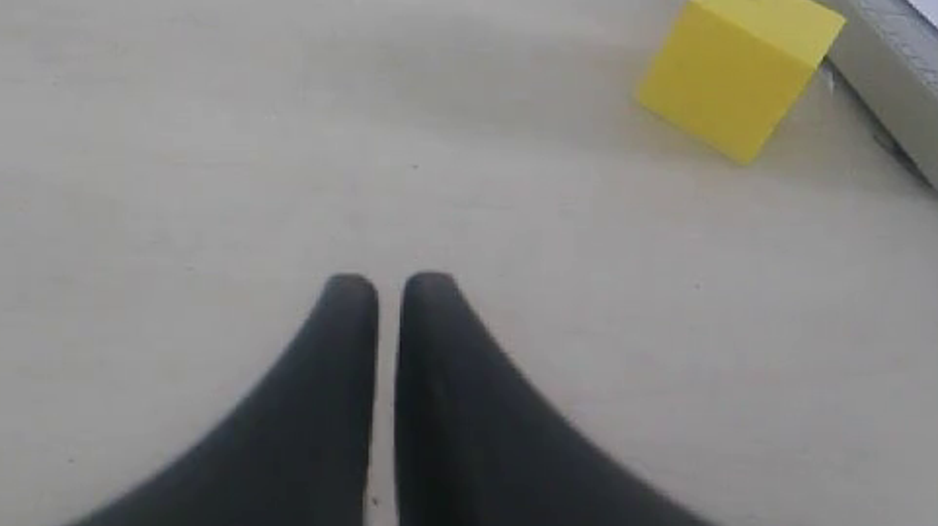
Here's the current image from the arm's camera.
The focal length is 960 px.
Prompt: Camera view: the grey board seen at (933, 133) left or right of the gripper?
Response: right

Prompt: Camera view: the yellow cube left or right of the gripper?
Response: right

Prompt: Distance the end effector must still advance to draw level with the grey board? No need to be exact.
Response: roughly 326 mm

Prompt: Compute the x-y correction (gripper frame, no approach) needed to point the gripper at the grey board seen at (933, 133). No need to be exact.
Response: right 249 mm, down 93 mm

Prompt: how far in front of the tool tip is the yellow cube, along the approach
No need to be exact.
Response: roughly 297 mm

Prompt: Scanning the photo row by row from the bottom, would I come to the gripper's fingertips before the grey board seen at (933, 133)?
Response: yes

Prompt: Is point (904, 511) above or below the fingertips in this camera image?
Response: below

